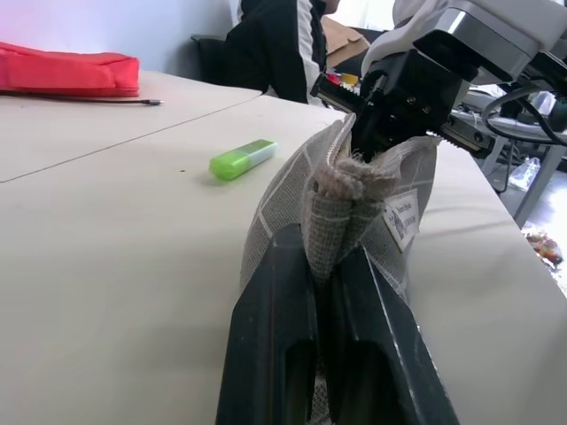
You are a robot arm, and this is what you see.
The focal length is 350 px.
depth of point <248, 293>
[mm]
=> 63 mm
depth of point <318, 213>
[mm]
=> 62 mm
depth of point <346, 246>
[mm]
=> 67 mm
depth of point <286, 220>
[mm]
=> 121 mm
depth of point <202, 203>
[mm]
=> 276 mm
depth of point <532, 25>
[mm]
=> 139 mm
